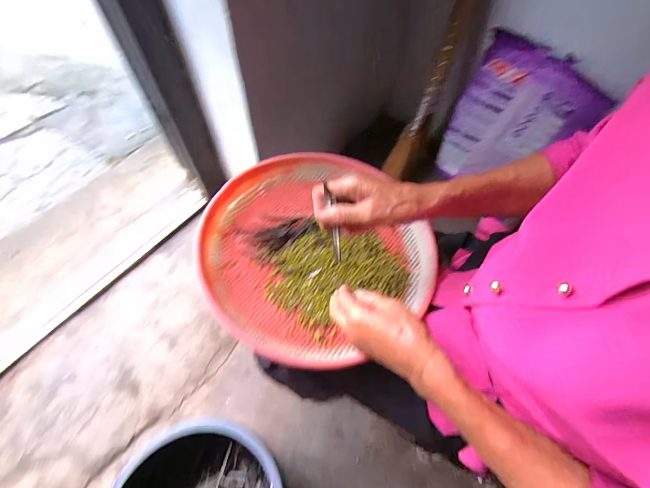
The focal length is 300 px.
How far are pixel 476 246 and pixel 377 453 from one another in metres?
0.568

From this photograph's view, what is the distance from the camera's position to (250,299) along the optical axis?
43.3cm

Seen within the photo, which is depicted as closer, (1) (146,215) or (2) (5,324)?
(2) (5,324)

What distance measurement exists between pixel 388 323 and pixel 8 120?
1.792 metres

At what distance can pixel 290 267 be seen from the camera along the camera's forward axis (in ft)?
1.519

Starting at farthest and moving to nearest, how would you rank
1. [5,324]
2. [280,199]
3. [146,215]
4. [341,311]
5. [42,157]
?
1. [42,157]
2. [146,215]
3. [5,324]
4. [280,199]
5. [341,311]

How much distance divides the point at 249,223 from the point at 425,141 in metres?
0.806

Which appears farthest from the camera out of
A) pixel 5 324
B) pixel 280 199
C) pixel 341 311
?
pixel 5 324

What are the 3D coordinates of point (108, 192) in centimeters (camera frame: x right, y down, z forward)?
(-72.0, -17.1, 100.9)

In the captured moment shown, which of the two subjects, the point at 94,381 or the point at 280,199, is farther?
the point at 94,381

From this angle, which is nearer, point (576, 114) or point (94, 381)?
point (94, 381)

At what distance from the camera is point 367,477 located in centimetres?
70.2

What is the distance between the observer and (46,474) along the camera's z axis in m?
0.637

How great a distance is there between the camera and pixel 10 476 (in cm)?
62.4

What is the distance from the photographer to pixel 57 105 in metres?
1.277

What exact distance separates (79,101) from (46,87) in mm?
216

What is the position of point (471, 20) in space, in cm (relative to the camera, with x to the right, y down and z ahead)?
(39.0, -59.3, 80.7)

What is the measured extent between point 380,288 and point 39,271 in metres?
0.997

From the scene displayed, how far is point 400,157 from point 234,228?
77.9 cm

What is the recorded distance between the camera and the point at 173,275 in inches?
32.98

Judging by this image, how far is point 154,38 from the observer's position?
1.800 feet

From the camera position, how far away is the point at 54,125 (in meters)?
1.280

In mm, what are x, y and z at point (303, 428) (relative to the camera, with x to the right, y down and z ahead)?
(-51, 441, 727)
